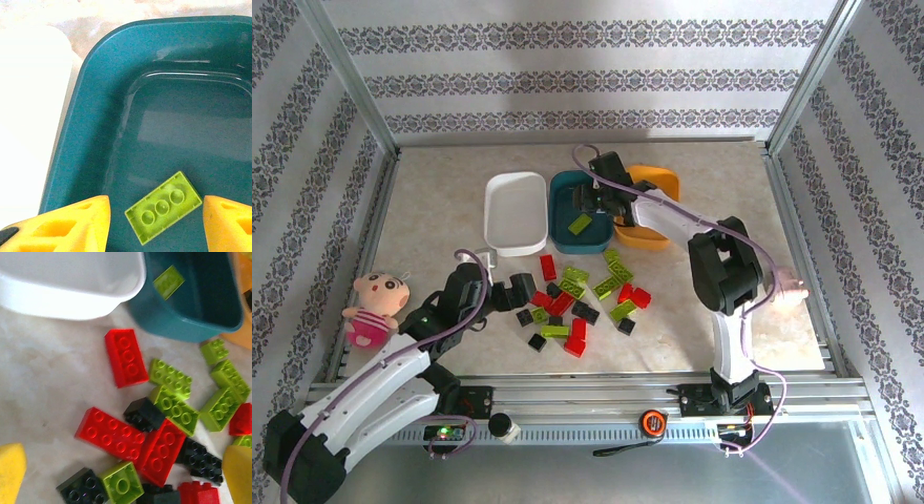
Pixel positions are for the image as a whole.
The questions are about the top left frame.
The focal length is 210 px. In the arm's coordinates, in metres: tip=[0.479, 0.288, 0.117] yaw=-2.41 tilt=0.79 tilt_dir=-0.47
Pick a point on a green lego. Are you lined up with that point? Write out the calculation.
Green lego: at (163, 214)
Going straight down, the gripper lands at: (191, 197)
Gap right in the picture ≈ -0.024 m
Gap up in the picture ≈ -0.015 m
Picture right, in the arm's axes = (cos(yaw), sin(yaw)) = (cos(-2.41), sin(-2.41)) = (-0.744, -0.668)
Picture up, in the arm's axes = (-sin(yaw), cos(yaw)) = (0.668, -0.744)
Move = gap right * picture right + gap up * picture up = -0.024 * (-0.744, -0.668) + (-0.015) * (0.668, -0.744) = (0.008, 0.027) m
New position = tip + move = (0.479, 0.288) + (0.008, 0.027) = (0.487, 0.315) m
Length of the move = sqrt(0.008^2 + 0.027^2) = 0.028 m
Lined up (within 0.02 m)? 0.028 >= 0.02, so no
